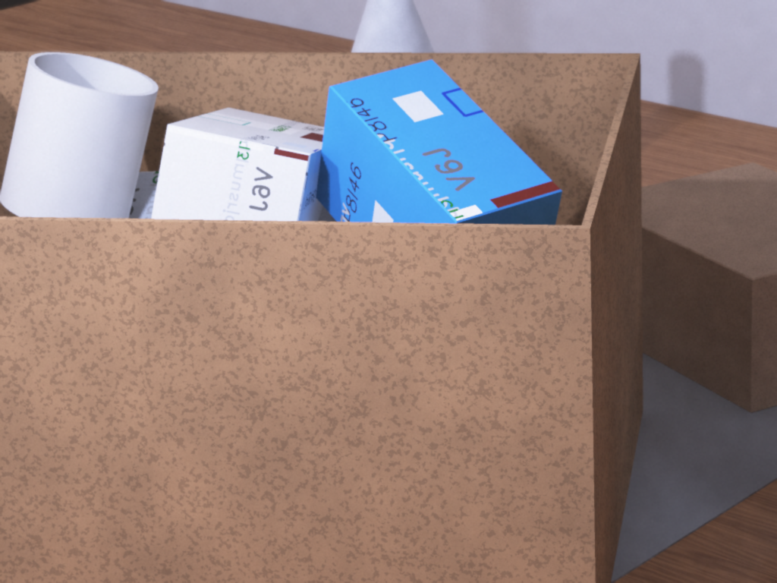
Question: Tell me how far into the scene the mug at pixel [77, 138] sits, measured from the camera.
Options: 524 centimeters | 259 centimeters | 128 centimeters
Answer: 128 centimeters

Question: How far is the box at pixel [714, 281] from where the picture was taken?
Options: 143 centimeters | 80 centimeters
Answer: 143 centimeters

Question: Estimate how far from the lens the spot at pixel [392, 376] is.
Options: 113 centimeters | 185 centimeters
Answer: 113 centimeters

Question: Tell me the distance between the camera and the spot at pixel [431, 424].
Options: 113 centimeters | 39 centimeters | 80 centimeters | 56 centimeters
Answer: 113 centimeters

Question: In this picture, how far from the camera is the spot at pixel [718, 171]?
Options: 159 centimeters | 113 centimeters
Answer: 159 centimeters

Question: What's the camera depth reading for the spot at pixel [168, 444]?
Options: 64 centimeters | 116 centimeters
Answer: 116 centimeters

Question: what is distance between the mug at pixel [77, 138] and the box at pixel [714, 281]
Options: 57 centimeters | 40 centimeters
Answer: 40 centimeters

